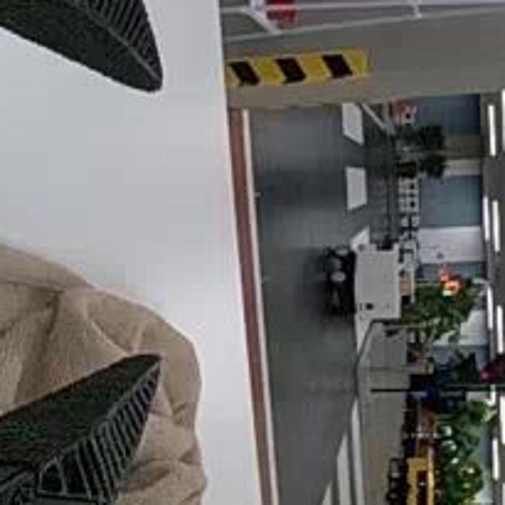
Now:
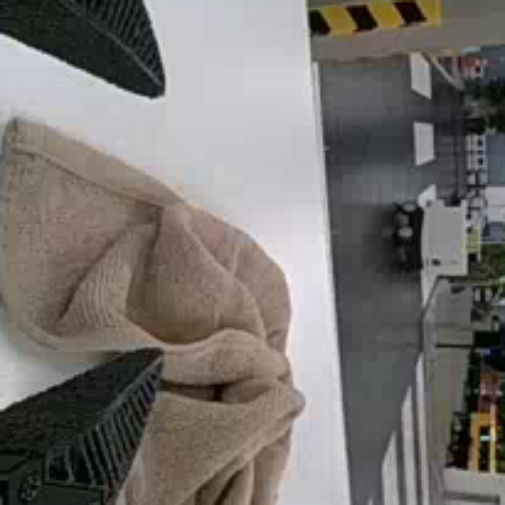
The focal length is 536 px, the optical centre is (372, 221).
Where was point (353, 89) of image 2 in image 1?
[284, 136]
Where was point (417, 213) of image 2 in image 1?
[350, 257]
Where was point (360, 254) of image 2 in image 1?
[292, 301]
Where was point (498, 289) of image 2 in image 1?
[432, 330]
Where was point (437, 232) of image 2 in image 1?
[370, 276]
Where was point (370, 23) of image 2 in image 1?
[299, 75]
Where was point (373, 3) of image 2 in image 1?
[301, 56]
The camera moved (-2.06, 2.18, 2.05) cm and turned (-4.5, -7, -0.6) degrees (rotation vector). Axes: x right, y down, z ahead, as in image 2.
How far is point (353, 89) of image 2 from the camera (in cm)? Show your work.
Match in image 1: (284, 136)
Lens distortion: small
Without the rotation = (284, 136) rotated by (4.5, 7, 0.6) degrees = (351, 93)
Shift in y = 93 - 89 = 4 px, too small to triangulate
Depth ≈ 395.2 cm
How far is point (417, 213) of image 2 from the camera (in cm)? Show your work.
Match in image 1: (350, 257)
Lens distortion: small
Without the rotation = (350, 257) rotated by (4.5, 7, 0.6) degrees = (415, 215)
Shift in x = 415 - 417 = -2 px, too small to triangulate
Depth ≈ 541.5 cm
